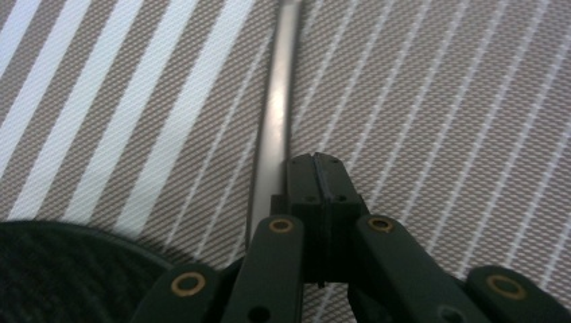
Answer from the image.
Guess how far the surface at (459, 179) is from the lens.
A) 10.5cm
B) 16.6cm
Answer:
A)
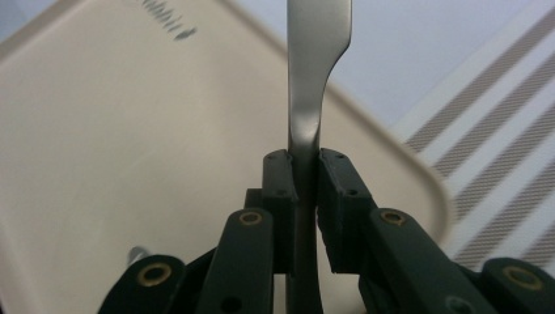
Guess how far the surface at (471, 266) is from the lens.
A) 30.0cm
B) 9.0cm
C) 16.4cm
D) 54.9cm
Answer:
C)
